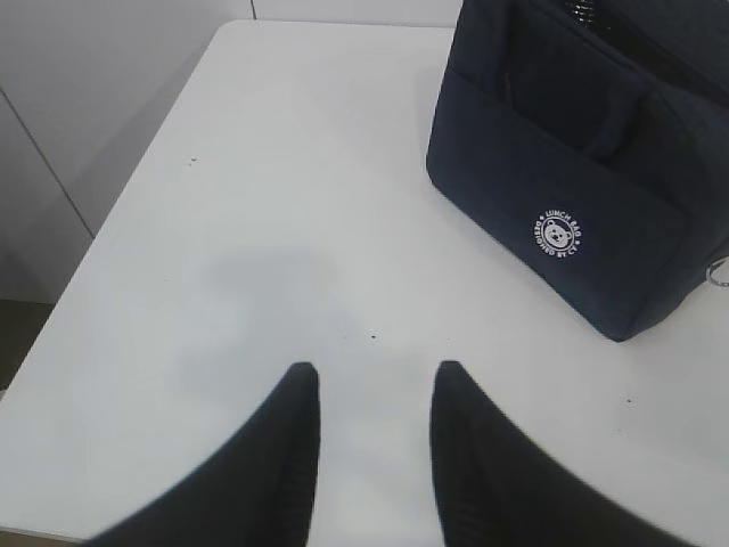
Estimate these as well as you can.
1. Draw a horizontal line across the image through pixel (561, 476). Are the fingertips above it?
Yes.
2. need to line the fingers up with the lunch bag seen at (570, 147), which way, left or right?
Right.
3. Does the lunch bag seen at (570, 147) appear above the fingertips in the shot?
Yes.
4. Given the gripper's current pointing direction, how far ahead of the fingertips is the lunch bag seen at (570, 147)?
23.3 centimeters.
